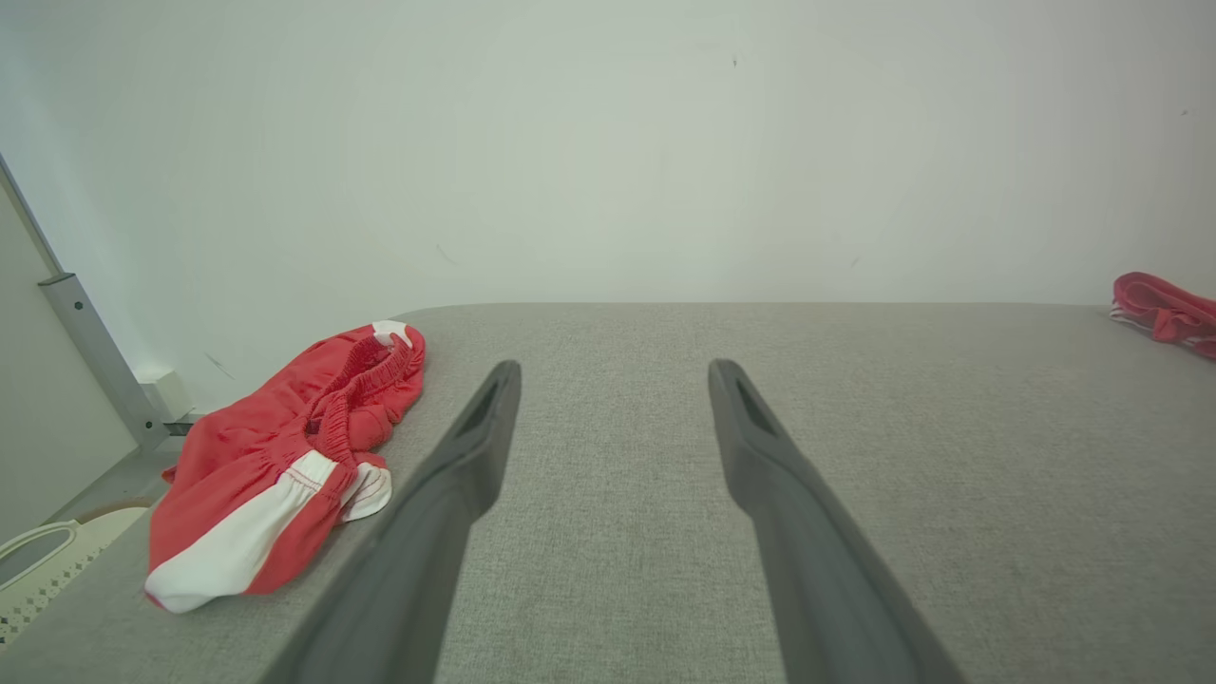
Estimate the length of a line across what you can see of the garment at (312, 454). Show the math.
Actual size ≈ 18.5 cm
Opposite edges: (149, 563), (422, 381)
Apparent size = √((422 - 149)² + (563 - 381)²) = 328 px
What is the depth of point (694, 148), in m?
0.588
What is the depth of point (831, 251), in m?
0.632
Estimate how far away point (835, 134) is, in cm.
56.8
